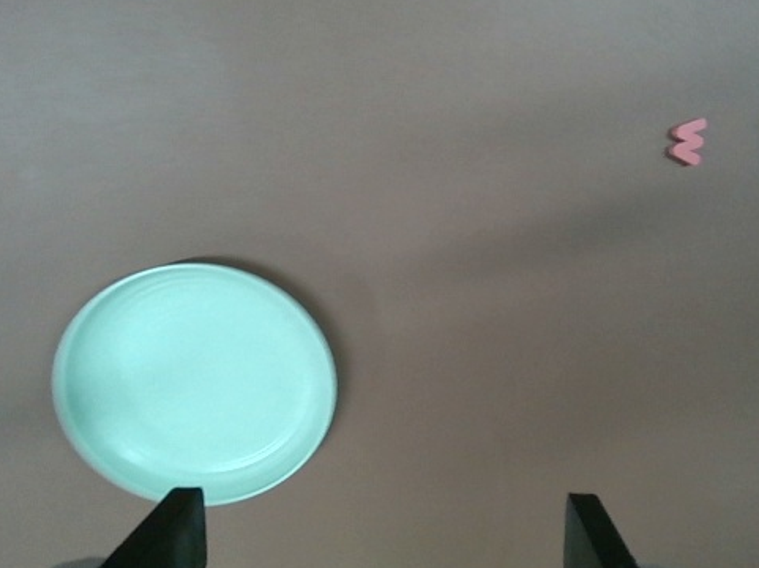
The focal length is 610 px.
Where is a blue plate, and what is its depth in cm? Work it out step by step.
Pixel: (193, 373)
Edge pixels: (52, 384), (335, 384)
Apparent size = 335 − 52 = 283 px
Real size ≈ 20.2 cm
Distance = focal length × real size / apparent size = 610 × 20.2 / 283 = 43.5 cm
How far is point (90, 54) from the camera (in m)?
0.40
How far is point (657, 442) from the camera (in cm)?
56.8
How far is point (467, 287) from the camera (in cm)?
49.1
